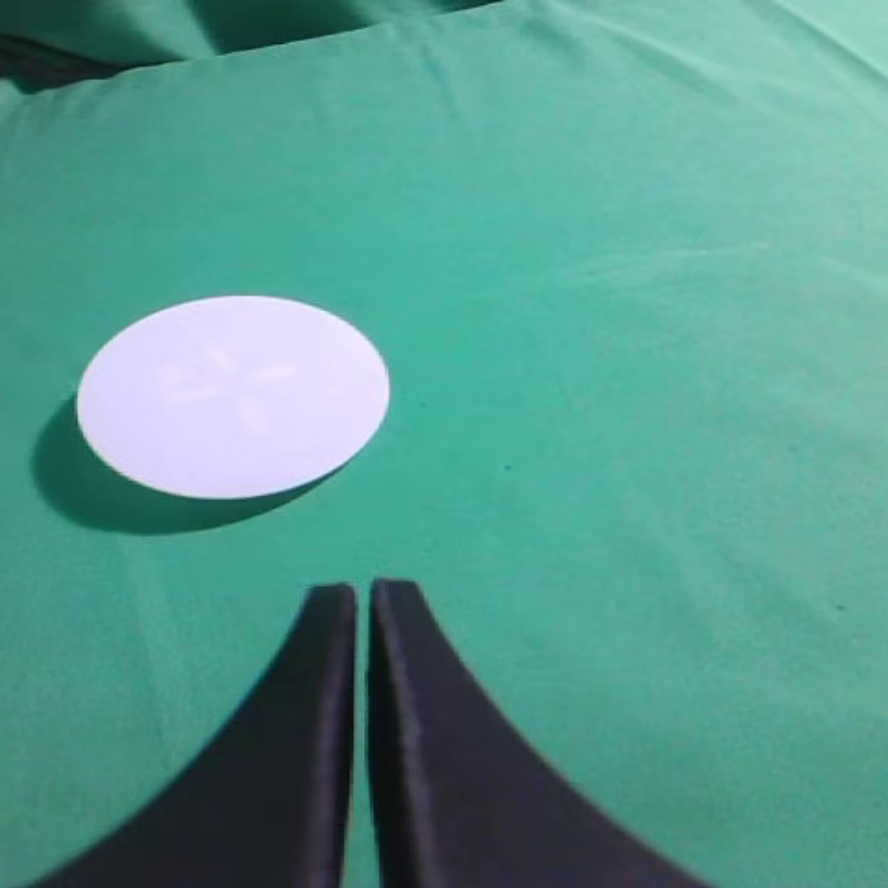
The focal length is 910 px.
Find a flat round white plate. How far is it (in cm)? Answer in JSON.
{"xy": [234, 396], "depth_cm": 34.6}
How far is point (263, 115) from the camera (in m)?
0.57
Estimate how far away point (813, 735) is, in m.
0.23
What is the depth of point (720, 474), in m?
0.29
